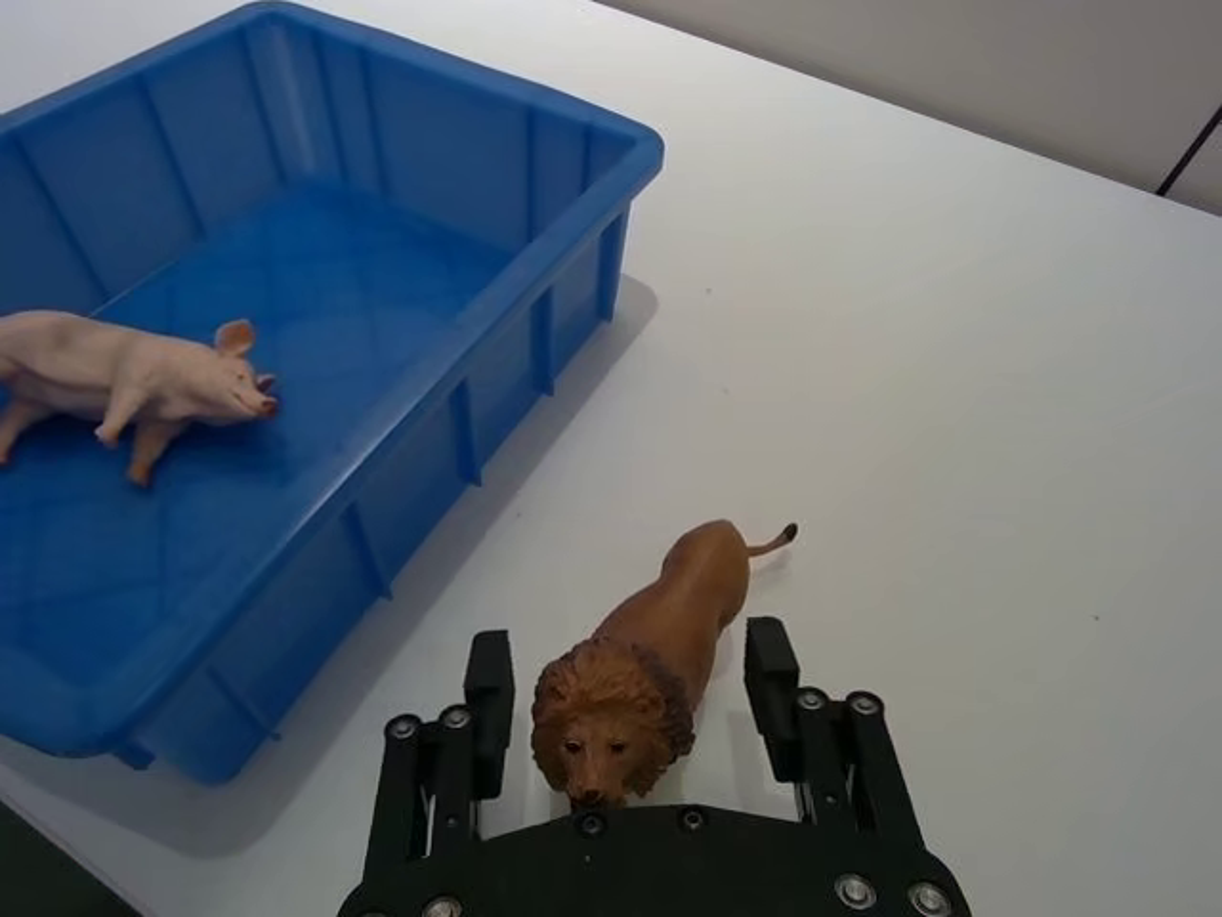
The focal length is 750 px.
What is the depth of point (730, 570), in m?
0.192
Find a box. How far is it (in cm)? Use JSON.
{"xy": [631, 155], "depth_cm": 25.0}
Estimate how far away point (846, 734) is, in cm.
14.2
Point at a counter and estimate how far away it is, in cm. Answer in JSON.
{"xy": [957, 384], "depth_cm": 29.7}
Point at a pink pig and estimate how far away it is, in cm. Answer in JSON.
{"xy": [117, 371], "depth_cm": 22.2}
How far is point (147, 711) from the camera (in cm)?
13.3
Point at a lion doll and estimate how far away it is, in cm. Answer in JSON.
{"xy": [638, 677], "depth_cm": 14.4}
